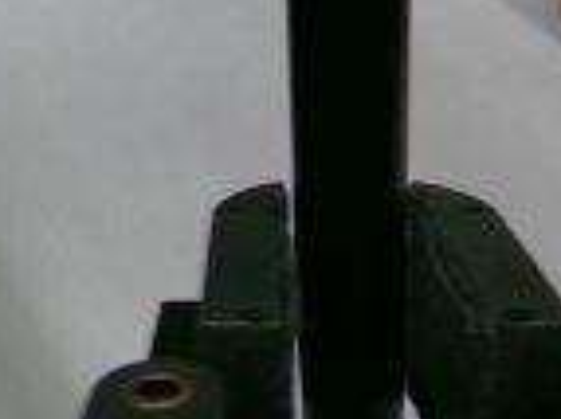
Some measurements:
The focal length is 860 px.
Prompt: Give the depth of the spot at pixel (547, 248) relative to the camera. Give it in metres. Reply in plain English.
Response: Around 0.237 m.

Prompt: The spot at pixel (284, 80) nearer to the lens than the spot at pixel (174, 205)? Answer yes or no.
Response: No

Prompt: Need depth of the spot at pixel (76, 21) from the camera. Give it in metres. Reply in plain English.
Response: About 0.301 m from the camera.

